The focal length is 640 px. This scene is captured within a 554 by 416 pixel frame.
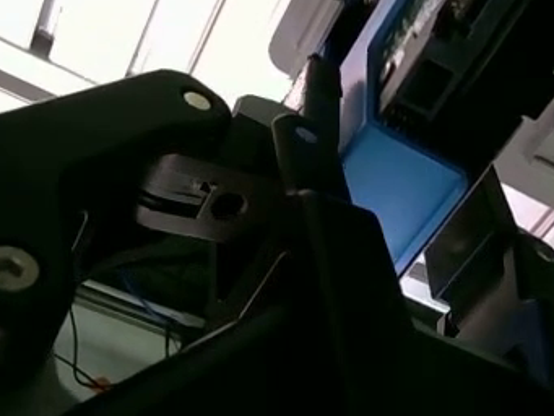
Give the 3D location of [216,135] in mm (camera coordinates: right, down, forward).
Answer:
(-10, -12, 108)

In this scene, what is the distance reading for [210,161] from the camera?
10.6 cm

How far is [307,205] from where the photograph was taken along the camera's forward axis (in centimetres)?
9.1

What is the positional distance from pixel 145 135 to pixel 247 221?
2.2cm

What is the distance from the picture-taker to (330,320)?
0.243 feet

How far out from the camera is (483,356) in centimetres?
8.6

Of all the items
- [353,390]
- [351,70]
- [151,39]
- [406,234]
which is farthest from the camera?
[151,39]

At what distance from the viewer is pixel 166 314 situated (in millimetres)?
1191

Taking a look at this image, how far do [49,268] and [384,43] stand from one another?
0.283 ft

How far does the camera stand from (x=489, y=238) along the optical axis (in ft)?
0.385

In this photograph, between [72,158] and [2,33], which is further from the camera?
[2,33]

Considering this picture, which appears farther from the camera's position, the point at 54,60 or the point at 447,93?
the point at 54,60

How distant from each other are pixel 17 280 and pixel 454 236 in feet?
0.285

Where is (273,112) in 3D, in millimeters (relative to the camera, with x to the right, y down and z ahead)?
(0, -19, 125)

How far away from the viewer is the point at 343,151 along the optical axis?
0.389ft

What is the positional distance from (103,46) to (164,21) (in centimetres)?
2.9

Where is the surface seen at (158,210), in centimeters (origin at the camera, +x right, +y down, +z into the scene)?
(-1.9, 0.0, 10.6)

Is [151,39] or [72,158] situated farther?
[151,39]

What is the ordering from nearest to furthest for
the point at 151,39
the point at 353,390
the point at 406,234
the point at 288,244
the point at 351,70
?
the point at 353,390, the point at 288,244, the point at 406,234, the point at 351,70, the point at 151,39

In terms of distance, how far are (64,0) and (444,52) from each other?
0.659 ft

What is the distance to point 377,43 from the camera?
134 mm

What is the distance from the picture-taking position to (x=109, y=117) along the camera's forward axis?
96 millimetres

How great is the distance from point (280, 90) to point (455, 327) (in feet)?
0.560
